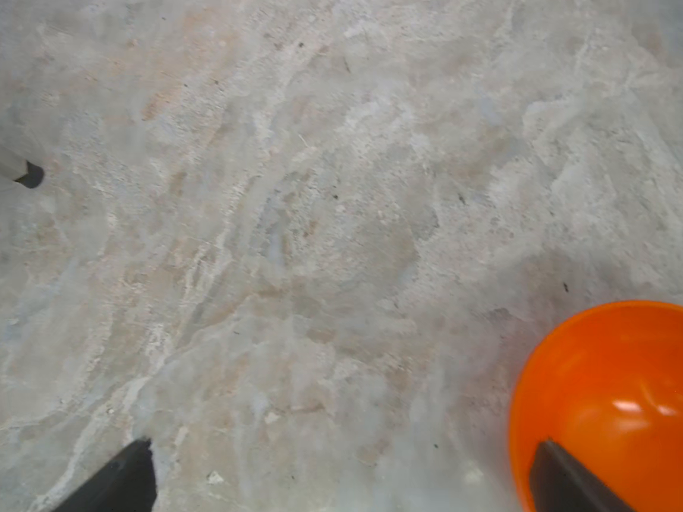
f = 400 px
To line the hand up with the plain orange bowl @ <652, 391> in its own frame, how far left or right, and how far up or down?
14.3 cm to the right / 5.3 cm down
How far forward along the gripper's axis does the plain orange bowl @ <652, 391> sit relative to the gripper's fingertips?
~7.0 cm
